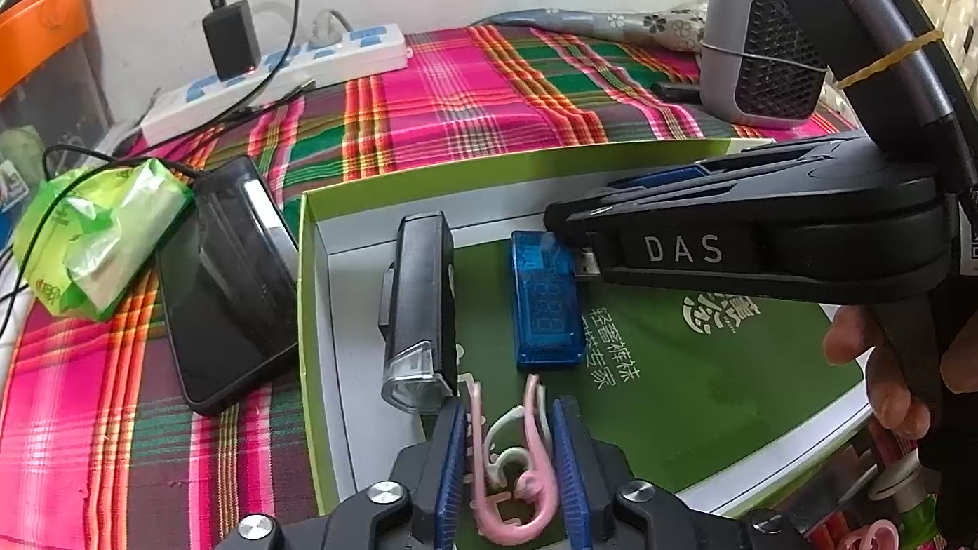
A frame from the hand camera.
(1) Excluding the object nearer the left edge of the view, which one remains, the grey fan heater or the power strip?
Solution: the grey fan heater
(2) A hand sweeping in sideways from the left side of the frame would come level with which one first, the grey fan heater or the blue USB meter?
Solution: the blue USB meter
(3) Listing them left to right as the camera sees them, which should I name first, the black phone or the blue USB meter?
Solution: the black phone
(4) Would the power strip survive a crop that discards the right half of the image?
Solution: yes
